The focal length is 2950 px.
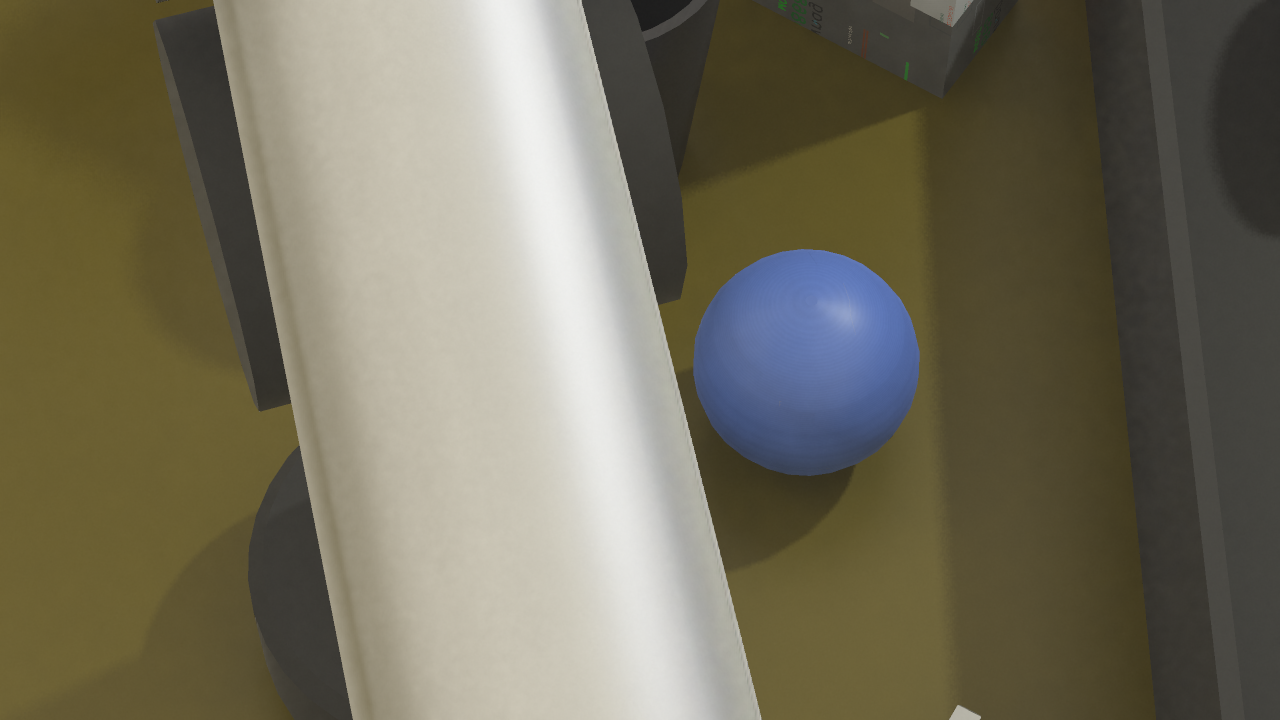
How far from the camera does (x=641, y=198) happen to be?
21.50 inches

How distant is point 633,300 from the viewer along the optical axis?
0.455 meters

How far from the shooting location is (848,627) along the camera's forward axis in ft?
2.410

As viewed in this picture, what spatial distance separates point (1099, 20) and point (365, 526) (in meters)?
0.428

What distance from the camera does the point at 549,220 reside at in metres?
0.450

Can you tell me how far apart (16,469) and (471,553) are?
360mm

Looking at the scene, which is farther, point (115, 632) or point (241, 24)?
point (115, 632)

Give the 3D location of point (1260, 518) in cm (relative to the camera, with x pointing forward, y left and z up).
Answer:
(74.7, -15.7, -4.0)

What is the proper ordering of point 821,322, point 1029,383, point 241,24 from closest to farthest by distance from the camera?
1. point 241,24
2. point 821,322
3. point 1029,383

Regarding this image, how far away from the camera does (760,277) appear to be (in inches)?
28.63

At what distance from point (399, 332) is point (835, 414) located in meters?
0.289

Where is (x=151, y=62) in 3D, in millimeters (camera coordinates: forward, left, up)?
(828, 137, 83)

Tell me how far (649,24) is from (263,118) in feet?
1.112

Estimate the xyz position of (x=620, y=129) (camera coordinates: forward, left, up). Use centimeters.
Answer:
(54.1, 0.4, 4.2)

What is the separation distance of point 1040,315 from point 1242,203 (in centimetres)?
6.6

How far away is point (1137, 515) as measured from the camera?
2.457 ft

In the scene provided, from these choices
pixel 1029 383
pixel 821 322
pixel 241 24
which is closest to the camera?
pixel 241 24

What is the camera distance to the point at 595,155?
0.465m

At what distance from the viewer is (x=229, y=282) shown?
53.6 centimetres

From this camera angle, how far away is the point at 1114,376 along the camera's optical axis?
77.3 centimetres

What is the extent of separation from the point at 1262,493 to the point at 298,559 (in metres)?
0.244

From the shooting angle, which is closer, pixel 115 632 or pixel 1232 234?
pixel 115 632

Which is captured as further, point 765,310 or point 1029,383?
point 1029,383
